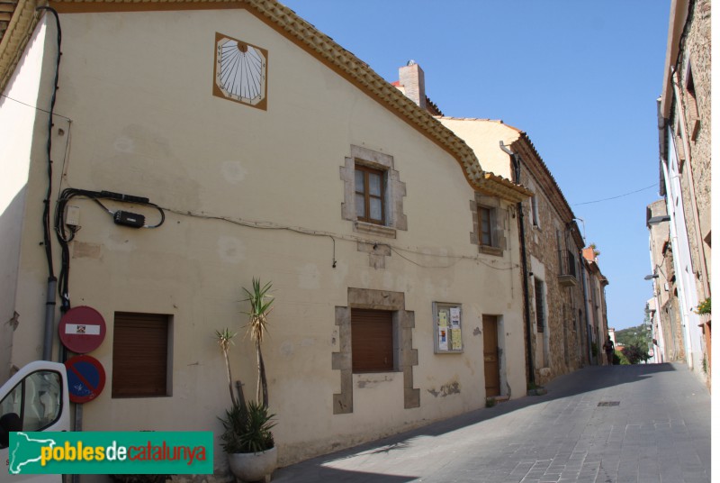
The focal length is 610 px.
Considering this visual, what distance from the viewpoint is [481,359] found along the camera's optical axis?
1223 cm

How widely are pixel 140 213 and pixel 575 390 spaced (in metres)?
10.4

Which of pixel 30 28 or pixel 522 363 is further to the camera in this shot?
pixel 522 363

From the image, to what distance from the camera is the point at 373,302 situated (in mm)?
10219

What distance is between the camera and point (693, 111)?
8.72 m

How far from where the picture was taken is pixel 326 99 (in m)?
10.4

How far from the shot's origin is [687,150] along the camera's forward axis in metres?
9.64

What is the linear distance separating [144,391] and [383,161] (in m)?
5.79

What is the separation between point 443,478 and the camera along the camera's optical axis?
687cm

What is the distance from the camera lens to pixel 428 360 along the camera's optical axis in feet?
36.1

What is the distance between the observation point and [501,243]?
1352 cm

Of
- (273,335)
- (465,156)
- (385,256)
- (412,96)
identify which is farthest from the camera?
(412,96)

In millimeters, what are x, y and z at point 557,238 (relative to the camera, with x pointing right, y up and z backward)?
(6768, 108, -20750)

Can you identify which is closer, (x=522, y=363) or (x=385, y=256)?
(x=385, y=256)

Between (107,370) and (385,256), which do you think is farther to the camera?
(385,256)

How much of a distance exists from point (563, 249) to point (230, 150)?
51.3 feet

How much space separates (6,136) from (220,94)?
292 cm

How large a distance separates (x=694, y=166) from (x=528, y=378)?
6456 mm

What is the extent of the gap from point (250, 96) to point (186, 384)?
4.34 m

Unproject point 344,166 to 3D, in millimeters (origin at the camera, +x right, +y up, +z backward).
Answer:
(-271, 1291, -10406)

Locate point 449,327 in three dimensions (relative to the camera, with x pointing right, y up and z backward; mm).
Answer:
(1703, -1634, -11516)

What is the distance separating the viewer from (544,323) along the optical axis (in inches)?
639

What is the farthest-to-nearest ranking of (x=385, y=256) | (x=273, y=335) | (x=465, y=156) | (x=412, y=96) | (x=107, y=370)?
1. (x=412, y=96)
2. (x=465, y=156)
3. (x=385, y=256)
4. (x=273, y=335)
5. (x=107, y=370)
